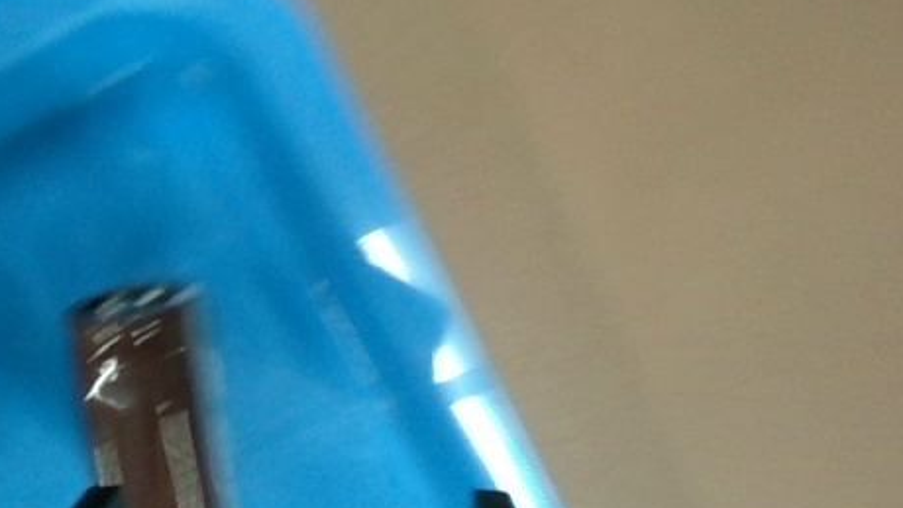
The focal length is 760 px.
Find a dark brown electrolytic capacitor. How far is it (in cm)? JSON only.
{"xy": [134, 330], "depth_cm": 14.3}
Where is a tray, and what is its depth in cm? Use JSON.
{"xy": [126, 112], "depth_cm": 16.9}
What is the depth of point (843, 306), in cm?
21.7
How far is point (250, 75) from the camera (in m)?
0.148
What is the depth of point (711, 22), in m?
0.193
